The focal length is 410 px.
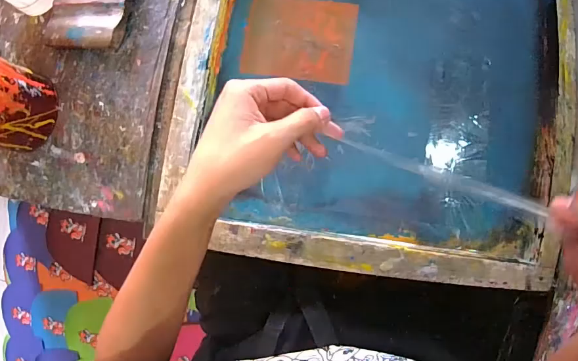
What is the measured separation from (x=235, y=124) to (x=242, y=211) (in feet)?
0.543

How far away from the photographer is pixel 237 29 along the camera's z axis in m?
0.443

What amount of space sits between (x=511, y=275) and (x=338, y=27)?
340 millimetres

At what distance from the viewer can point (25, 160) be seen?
460 millimetres

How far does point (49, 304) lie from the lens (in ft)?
3.456

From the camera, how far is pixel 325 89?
0.438m

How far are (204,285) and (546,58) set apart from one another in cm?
52.1

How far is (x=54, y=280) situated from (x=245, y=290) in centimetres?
91.7

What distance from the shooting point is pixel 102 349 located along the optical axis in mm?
337

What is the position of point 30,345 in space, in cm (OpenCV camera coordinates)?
(-86.5, 53.8, 106.0)

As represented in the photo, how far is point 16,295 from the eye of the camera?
106.3 cm

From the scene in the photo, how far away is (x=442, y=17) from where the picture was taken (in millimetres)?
430

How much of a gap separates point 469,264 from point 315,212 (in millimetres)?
177

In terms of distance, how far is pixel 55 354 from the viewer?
1050 mm

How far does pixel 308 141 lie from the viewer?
1.168 feet

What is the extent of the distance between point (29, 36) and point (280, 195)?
0.423 m

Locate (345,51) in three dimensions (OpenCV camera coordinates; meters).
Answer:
(0.063, -0.145, 0.435)

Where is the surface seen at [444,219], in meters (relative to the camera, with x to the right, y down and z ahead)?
(0.175, 0.043, 0.430)
